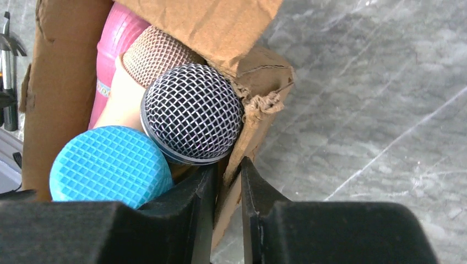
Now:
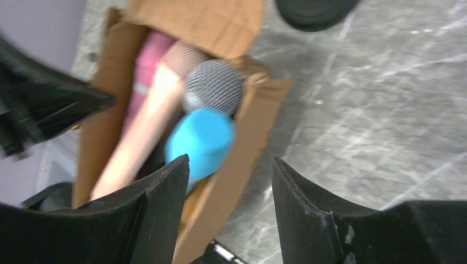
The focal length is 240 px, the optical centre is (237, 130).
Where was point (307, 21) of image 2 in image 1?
out of view
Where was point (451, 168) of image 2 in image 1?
[415, 134]
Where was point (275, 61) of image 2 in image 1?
hidden
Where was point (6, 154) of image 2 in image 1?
moved
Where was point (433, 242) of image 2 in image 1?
on the gripper
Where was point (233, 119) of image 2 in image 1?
moved
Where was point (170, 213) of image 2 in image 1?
on the gripper
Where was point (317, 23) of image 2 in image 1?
out of view
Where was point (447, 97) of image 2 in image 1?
[408, 42]
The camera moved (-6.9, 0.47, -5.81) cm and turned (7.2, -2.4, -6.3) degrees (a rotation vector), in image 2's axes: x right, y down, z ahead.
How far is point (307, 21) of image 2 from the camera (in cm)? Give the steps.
Match in image 1: out of view, so can't triangulate
Depth by eye ≈ 29.1 cm
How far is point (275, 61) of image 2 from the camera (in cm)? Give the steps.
Match in image 1: hidden, so can't triangulate
Depth by eye ≈ 32.2 cm
